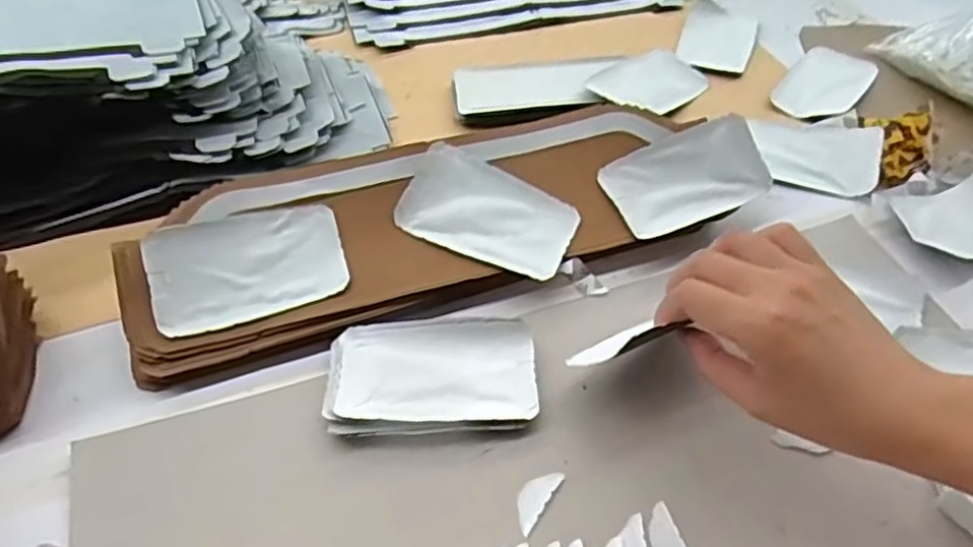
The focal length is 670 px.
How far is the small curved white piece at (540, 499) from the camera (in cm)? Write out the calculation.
Edges: (562, 473), (523, 536)
Actual span ≈ 4.1 cm
Apparent span = √((562 − 523)² + (536 − 473)²) = 74 px
Distance = focal length × actual span ÷ apparent span = 670 × 4.1 ÷ 74 = 37.1 cm
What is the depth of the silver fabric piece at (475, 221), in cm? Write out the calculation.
Edges: (411, 178), (564, 255)
Actual span ≈ 12.1 cm
Apparent span = √((564 − 411)² + (255 − 178)²) = 171 px
Distance = focal length × actual span ÷ apparent span = 670 × 12.1 ÷ 171 = 47.4 cm
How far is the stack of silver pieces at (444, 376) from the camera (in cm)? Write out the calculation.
Edges: (326, 383), (536, 373)
Actual span ≈ 13.1 cm
Apparent span = √((536 − 326)² + (383 − 373)²) = 210 px
Distance = focal length × actual span ÷ apparent span = 670 × 13.1 ÷ 210 = 41.8 cm
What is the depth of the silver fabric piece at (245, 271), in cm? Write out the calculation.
Edges: (148, 288), (342, 247)
Actual span ≈ 12.9 cm
Apparent span = √((342 − 148)² + (288 − 247)²) = 198 px
Distance = focal length × actual span ÷ apparent span = 670 × 12.9 ÷ 198 = 43.7 cm
